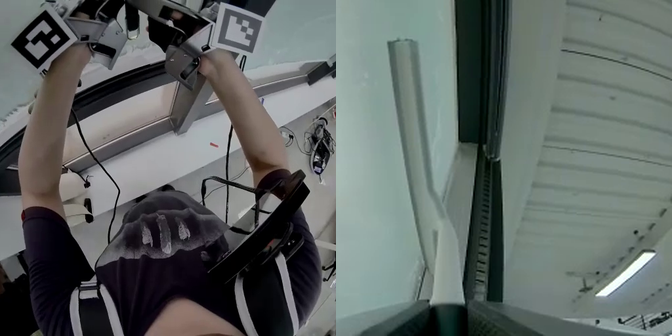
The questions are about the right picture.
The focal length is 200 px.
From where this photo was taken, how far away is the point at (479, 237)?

approximately 11.8 inches

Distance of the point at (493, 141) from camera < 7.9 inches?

no

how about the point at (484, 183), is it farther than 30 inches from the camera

no

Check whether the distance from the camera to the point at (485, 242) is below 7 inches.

no

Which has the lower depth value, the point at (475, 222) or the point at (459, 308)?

the point at (459, 308)

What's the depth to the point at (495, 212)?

approximately 14.5 inches

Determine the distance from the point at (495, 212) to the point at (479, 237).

approximately 3.0 inches

